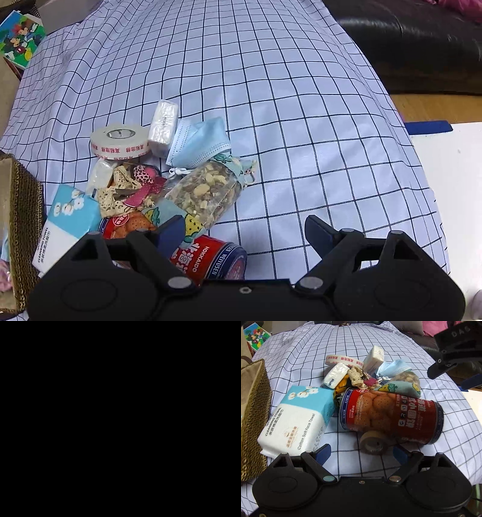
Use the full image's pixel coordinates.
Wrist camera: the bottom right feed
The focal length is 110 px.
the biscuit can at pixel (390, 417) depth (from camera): 14.2 centimetres
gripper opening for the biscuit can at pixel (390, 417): 6.0 centimetres
